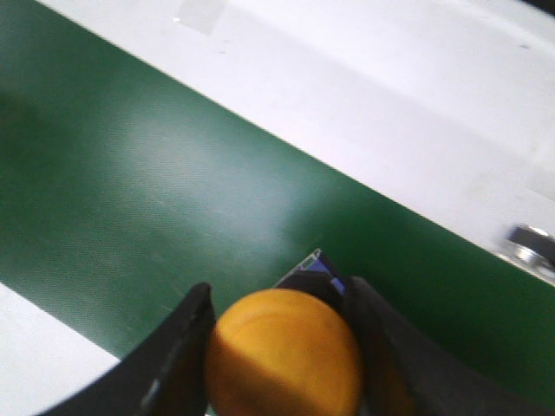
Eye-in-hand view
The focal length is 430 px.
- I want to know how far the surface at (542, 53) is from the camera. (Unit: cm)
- Close to 29.0 cm.
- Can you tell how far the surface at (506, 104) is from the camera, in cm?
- It's 29.1 cm away.
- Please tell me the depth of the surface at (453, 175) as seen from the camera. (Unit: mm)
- Roughly 291 mm from the viewpoint.
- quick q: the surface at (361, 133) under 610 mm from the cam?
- yes
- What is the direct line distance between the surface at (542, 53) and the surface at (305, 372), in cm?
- That's roughly 29.8 cm.
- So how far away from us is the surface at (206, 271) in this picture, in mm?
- It's about 231 mm away.
